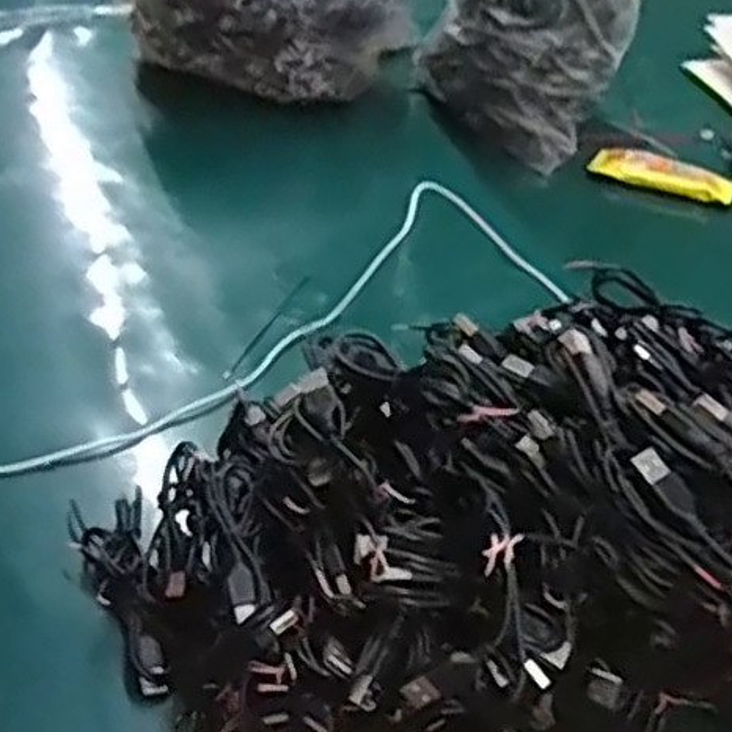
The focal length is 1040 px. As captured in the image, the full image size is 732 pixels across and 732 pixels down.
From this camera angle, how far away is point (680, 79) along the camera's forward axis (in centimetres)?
117.7

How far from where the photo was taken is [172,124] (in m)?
1.072

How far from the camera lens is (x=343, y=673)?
400 millimetres

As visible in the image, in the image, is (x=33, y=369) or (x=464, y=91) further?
(x=464, y=91)

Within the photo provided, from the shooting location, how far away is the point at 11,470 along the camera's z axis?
0.593 m

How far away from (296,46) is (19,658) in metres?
0.675

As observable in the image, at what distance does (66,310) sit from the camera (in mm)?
738

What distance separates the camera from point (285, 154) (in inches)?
43.06

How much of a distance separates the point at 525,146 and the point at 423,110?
6.89 inches

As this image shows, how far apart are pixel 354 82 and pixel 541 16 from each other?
191mm

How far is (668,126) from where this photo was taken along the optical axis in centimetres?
111.3

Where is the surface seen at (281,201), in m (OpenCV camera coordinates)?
(-0.086, -0.155, 1.035)

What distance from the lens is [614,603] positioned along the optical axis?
483 mm

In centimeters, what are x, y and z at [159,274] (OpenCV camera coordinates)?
(-15.8, -6.9, 79.1)

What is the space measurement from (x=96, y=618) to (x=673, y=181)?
653mm

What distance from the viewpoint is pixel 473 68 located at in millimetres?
1002

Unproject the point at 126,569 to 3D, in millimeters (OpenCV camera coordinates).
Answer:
(-120, 102, 505)

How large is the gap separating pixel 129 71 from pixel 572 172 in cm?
45.9

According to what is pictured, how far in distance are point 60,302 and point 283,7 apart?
1.231 ft
